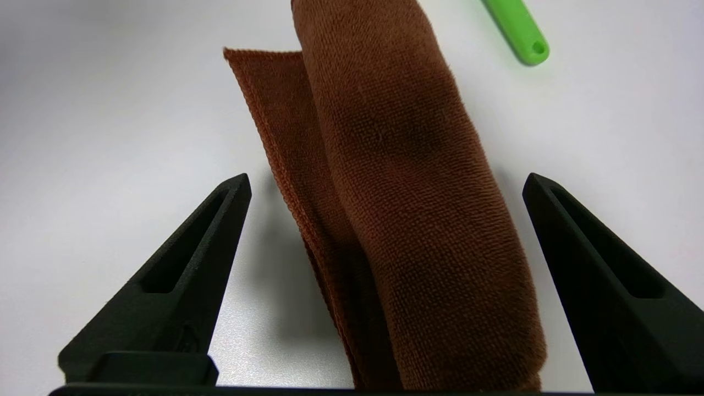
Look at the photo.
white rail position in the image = Not in view.
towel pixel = <407, 220>
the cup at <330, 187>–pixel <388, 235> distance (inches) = Cup not visible.
